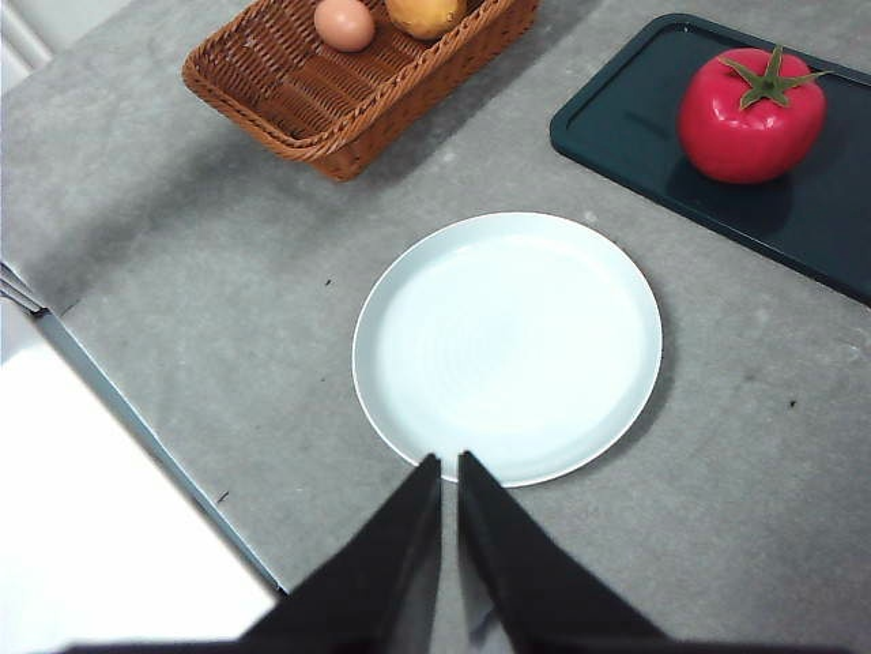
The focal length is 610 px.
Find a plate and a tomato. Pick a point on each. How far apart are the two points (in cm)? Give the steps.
Plate: pixel (509, 334), depth ≈ 38.4 cm
Tomato: pixel (751, 115), depth ≈ 35.2 cm
Difference in the image plane ≈ 18.4 cm
Depth difference = 38.4 − 35.2 = 3.2 cm
Distance = √(difference in the image plane² + depth difference²) = √(18.4² + 3.2²) = 18.7 cm
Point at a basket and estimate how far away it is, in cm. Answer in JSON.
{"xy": [324, 108], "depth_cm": 52.0}
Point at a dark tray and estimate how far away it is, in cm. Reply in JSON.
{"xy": [806, 218], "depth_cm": 37.8}
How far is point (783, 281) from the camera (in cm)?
36.6
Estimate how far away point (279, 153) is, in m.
0.43
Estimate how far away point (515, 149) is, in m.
0.46
